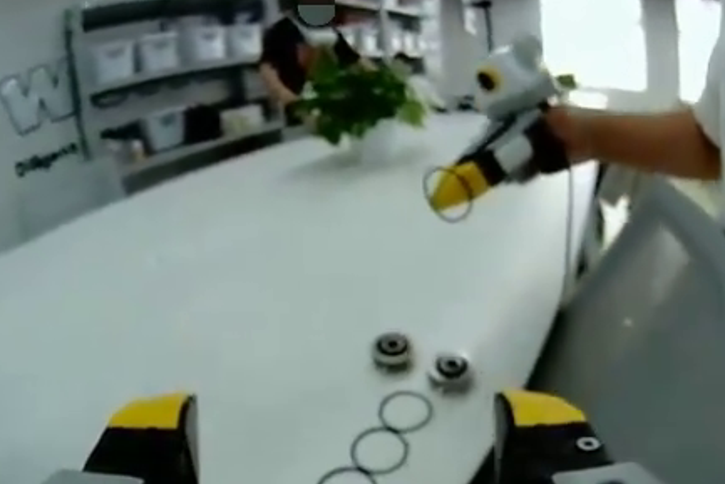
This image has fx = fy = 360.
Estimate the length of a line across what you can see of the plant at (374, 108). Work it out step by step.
Physical size ≈ 31.8 cm
Endpoints: (312, 91), (422, 122)
Apparent size = sqrt((422 - 312)^2 + (122 - 91)^2) = 114 px
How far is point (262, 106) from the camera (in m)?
2.951
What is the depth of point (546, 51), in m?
3.961
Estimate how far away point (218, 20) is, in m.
2.452
